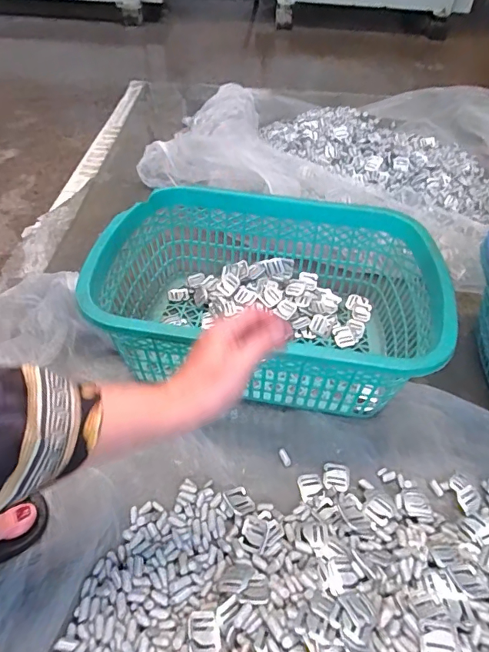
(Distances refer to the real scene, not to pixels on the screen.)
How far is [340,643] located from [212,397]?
0.24 m

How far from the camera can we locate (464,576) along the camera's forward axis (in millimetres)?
435

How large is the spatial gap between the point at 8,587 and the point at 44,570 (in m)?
0.03

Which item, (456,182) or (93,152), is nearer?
(456,182)

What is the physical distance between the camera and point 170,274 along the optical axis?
0.78 metres

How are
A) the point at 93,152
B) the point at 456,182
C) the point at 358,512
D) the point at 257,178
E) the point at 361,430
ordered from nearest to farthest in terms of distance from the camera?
the point at 358,512, the point at 361,430, the point at 257,178, the point at 456,182, the point at 93,152

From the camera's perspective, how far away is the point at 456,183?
961mm

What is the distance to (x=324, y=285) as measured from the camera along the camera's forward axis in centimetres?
77.0

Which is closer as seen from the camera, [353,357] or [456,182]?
[353,357]

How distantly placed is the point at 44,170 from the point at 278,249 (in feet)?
3.26

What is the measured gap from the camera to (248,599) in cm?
41.8

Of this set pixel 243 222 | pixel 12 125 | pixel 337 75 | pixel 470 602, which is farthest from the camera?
pixel 337 75

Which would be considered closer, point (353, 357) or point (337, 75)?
point (353, 357)

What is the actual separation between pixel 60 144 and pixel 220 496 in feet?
4.73

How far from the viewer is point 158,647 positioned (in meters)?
0.41

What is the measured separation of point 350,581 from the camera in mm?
422

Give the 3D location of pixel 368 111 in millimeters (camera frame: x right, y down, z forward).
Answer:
(395, -681, 1415)

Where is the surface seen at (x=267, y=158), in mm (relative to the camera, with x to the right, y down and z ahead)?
(49, -348, 923)

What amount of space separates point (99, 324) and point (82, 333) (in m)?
0.20

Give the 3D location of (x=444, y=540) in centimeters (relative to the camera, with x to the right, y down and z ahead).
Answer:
(22.0, 23.5, 48.9)

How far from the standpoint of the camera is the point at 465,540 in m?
0.49

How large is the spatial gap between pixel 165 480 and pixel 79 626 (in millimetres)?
163

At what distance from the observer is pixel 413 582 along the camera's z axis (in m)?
0.44
